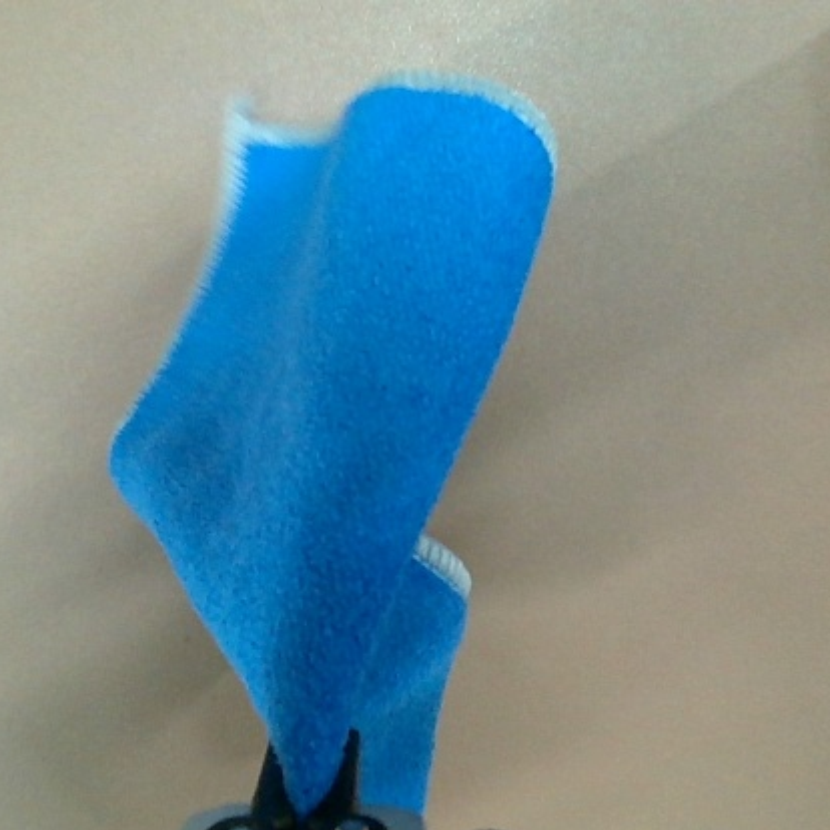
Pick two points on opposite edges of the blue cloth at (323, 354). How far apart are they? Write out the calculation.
True size ≈ 11.1 cm
Edge pixels: (254, 703), (377, 89)
Size in the image = √((377 - 254)² + (703 - 89)²) = 626 px
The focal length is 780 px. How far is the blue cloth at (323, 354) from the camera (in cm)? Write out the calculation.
Distance = focal length · true size / size in the image = 780 · 11.1 / 626 = 13.8 cm
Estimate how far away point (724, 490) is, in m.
0.286
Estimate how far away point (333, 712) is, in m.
0.126
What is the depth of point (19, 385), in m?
0.271
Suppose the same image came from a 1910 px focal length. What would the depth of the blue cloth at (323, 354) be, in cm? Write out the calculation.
Distance = focal length · true size / size in the image = 1910 · 11.1 / 626 = 33.9 cm
